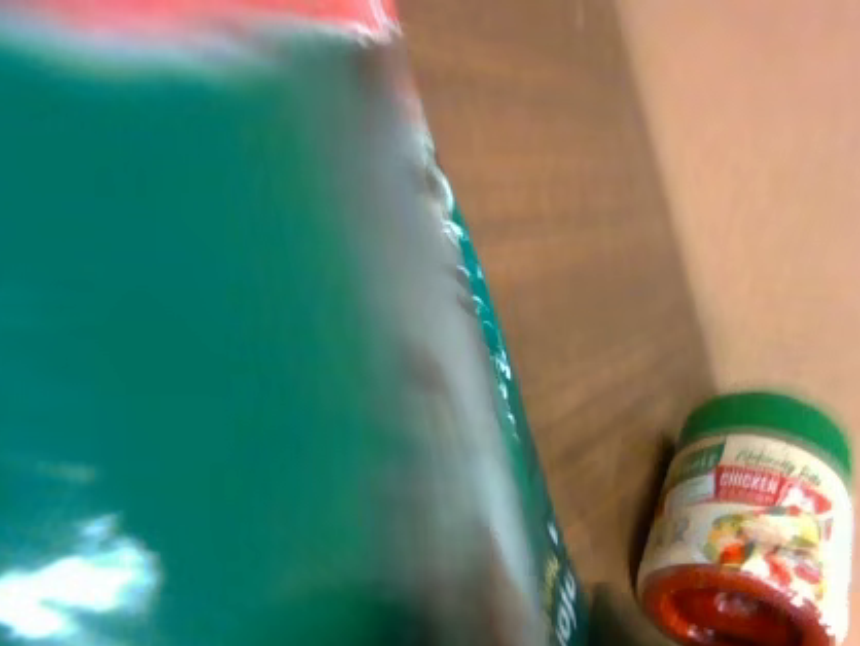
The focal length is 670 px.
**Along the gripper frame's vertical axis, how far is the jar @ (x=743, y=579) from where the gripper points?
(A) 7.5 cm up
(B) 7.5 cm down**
B

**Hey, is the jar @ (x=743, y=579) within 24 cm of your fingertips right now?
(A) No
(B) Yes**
B

